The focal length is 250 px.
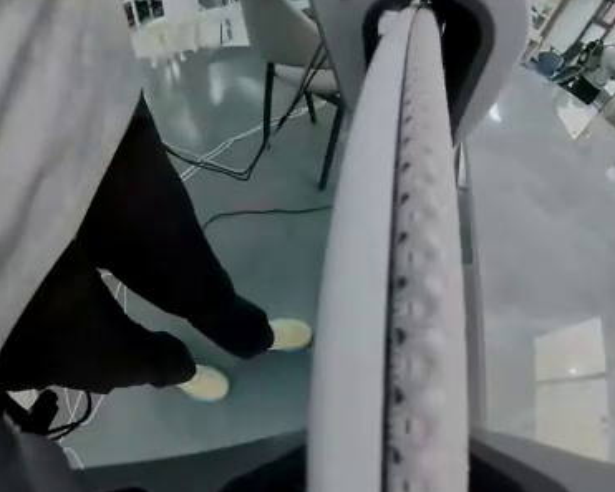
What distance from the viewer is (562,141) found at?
27.3cm

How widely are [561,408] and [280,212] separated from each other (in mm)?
1063

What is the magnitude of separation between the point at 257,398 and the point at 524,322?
795 millimetres

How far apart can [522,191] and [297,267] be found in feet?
2.641

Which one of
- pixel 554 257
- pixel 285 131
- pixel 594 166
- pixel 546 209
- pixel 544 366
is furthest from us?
pixel 285 131

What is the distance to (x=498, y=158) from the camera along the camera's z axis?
22.6 centimetres

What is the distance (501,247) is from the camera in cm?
16.2

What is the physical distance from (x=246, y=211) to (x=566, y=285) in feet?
3.563

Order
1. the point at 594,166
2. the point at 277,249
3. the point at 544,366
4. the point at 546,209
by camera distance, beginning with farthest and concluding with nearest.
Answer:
the point at 277,249
the point at 594,166
the point at 546,209
the point at 544,366

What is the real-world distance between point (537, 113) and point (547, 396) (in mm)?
486

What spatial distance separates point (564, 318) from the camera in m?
0.123

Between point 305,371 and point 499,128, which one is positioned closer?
point 499,128

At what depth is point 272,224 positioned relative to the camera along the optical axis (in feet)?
3.465

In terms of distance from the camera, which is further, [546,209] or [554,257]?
[546,209]

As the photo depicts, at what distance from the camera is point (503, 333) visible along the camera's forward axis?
0.411 ft

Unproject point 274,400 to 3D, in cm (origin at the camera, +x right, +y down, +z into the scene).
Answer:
(-13.1, 46.5, 71.1)

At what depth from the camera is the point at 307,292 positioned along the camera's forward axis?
2.929 ft

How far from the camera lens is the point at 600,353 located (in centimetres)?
10.0

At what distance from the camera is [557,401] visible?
0.299 feet

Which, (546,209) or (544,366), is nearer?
(544,366)

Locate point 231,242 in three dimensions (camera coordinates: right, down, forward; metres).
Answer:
(-0.295, -0.017, 1.028)

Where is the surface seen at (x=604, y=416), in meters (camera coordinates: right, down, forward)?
(0.225, 0.128, 0.071)

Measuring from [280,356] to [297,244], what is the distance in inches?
16.63
